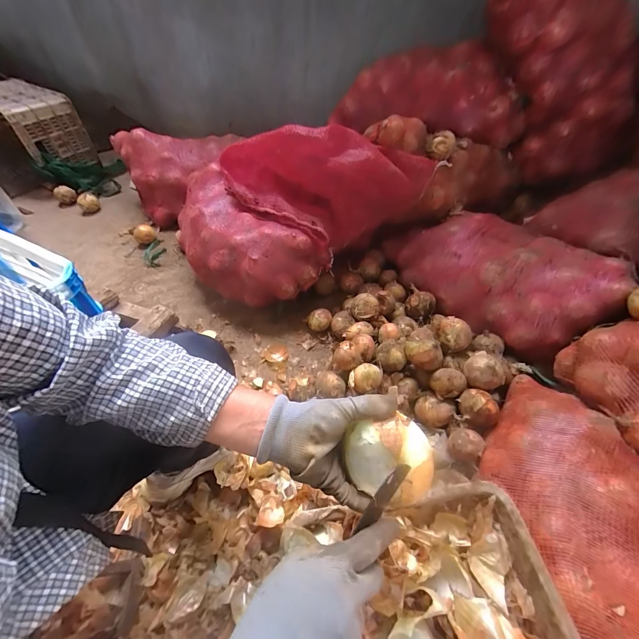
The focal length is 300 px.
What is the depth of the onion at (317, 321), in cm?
102.9
